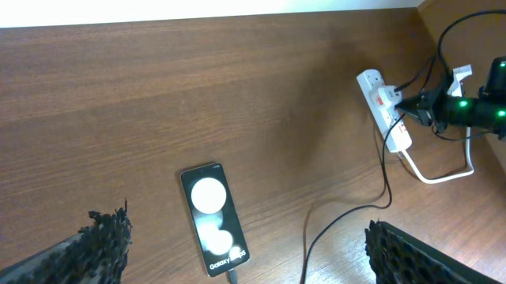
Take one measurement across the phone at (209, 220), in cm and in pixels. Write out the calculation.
Actual size ≈ 6.9 cm
Edges: (194, 225), (236, 213)
Size in the image = sqrt((236 - 194)^2 + (225 - 213)^2) = 44 px
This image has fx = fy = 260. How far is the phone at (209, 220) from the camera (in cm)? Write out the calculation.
Distance = focal length * actual size / size in the image = 260 * 6.9 / 44 = 40.8 cm
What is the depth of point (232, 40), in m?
0.52
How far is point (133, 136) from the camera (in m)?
0.40
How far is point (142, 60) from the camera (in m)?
0.44
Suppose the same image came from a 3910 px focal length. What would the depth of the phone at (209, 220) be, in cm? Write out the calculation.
Distance = focal length * actual size / size in the image = 3910 * 6.9 / 44 = 613.2 cm
